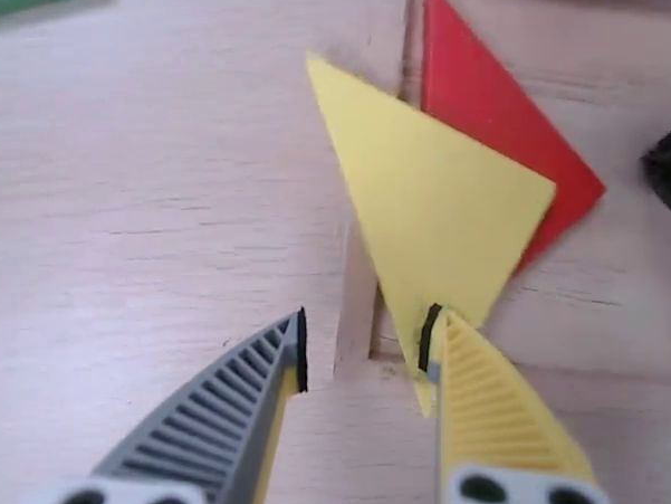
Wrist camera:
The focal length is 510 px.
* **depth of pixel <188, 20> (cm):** 13.4
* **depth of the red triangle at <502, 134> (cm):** 13.9
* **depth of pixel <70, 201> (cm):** 13.9
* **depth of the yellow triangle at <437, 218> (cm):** 13.7
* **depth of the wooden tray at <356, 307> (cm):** 14.6
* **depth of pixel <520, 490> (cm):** 7.3
